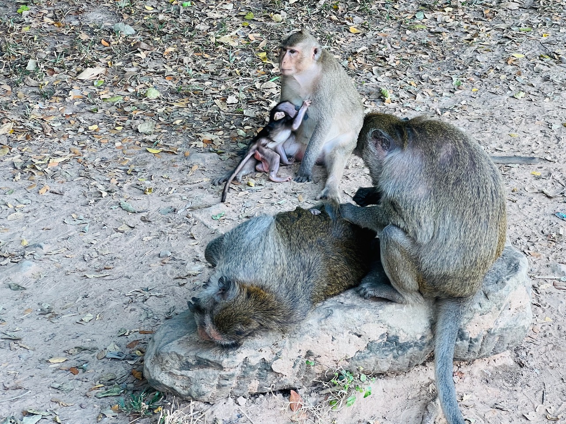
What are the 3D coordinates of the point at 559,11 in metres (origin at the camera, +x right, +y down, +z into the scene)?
(3.89, -2.83, 9.04)

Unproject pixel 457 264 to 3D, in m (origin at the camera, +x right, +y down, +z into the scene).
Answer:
(1.02, 0.31, 3.78)

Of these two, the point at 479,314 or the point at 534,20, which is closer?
the point at 479,314

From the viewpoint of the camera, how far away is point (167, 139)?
697 cm

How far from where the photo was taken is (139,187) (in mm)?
6269

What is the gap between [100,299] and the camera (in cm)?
495

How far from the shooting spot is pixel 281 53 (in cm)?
634

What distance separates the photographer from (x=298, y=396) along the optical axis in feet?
13.0

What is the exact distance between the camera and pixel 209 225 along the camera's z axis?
5.75m

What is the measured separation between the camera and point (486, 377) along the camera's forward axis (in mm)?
4322

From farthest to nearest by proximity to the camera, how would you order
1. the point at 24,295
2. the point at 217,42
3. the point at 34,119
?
the point at 217,42
the point at 34,119
the point at 24,295

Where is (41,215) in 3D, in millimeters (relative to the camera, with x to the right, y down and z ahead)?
(-2151, 29, 5830)

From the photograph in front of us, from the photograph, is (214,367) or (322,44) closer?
(214,367)

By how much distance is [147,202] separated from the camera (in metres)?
6.06

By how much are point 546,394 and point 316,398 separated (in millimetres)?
1546

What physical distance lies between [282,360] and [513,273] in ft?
5.26

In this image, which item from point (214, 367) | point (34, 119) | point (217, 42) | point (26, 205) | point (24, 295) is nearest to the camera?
point (214, 367)

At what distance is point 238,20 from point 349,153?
336cm

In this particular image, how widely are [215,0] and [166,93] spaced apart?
2.22 meters

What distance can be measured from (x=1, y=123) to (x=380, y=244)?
4.89 meters

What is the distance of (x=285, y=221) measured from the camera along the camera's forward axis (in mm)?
4185

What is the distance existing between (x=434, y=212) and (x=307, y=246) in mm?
811

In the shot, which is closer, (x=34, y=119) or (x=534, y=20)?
(x=34, y=119)
